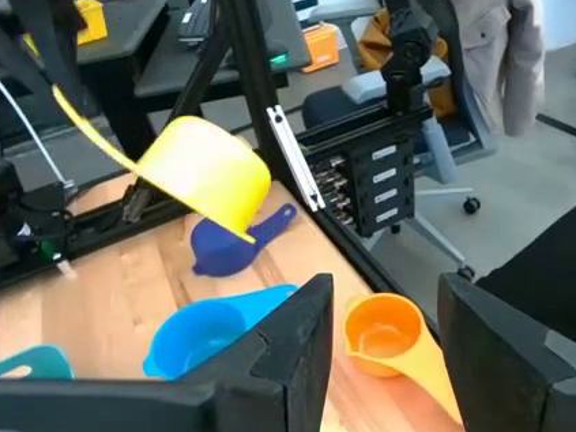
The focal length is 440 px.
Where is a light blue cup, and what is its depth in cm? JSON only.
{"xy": [207, 325], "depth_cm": 40.8}
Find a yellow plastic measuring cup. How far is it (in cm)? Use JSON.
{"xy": [198, 162], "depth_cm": 25.2}
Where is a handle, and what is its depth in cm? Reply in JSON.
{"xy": [271, 228], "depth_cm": 56.7}
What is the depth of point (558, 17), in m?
2.84
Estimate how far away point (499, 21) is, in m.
1.00
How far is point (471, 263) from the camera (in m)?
1.61
